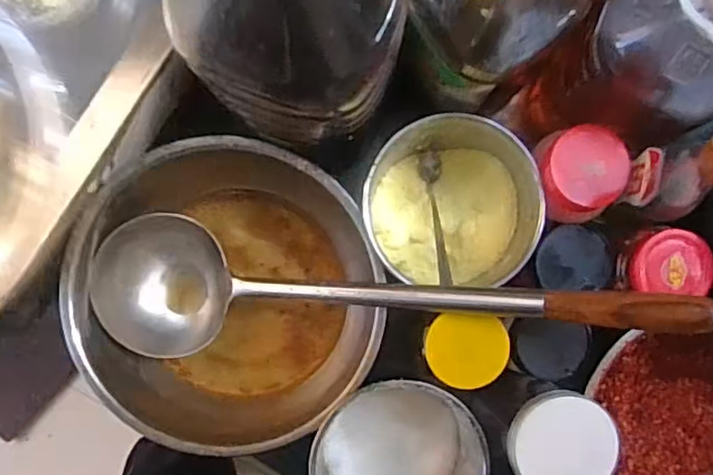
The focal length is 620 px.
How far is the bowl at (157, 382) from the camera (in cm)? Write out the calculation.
Edges: (60, 315), (387, 315)
Real size ≈ 30.5 cm
Size in the image = 387 − 60 = 327 px
Depth = focal length × real size / size in the image = 620 × 30.5 / 327 = 57.8 cm
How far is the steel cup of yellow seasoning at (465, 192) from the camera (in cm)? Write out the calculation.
Edges: (361, 199), (544, 199)
Real size ≈ 16.9 cm
Size in the image = 544 − 361 = 183 px
Depth = focal length × real size / size in the image = 620 × 16.9 / 183 = 57.3 cm
